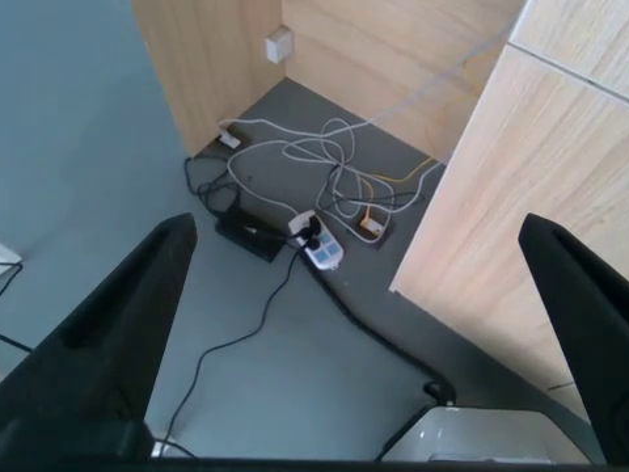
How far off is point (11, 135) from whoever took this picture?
125.5 centimetres.

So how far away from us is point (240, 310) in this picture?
103.3 centimetres.

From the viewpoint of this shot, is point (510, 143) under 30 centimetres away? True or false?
False.

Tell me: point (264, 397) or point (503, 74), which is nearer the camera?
Point (503, 74).

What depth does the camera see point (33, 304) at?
102.3 centimetres.

